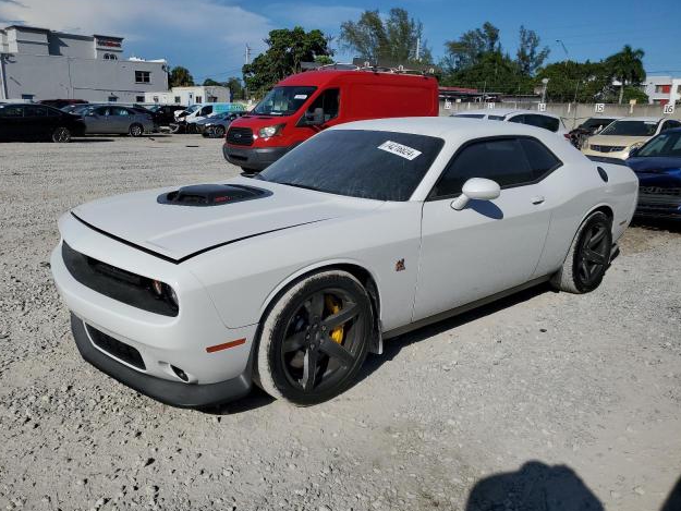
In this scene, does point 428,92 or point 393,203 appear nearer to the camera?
point 393,203

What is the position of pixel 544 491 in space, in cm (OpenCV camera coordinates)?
(91, 106, 253)

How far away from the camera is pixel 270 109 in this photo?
12.5 meters

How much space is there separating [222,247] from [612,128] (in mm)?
14082

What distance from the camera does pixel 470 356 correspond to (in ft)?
12.4

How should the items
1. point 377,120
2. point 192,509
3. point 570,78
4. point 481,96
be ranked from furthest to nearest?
point 570,78 → point 481,96 → point 377,120 → point 192,509

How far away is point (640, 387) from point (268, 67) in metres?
66.5

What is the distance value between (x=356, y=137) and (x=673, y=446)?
108 inches

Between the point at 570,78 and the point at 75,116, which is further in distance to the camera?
the point at 570,78

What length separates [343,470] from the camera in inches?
103

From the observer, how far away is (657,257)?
6385 mm

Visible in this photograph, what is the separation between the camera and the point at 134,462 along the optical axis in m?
2.62

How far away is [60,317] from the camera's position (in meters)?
4.13

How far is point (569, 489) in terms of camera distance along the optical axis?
8.36 ft

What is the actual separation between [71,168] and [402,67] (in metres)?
8.04

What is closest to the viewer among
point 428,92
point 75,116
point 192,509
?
point 192,509

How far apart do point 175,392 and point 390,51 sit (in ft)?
217

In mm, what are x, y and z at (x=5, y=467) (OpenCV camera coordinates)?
(-1514, 962, 2544)

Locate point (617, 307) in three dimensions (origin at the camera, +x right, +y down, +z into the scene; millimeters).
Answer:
(2323, 439, 4745)

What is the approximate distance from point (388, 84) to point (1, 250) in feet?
30.4

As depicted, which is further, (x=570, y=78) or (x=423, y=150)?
(x=570, y=78)

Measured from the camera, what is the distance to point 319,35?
64.0 metres

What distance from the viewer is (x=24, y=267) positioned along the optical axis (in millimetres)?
5204
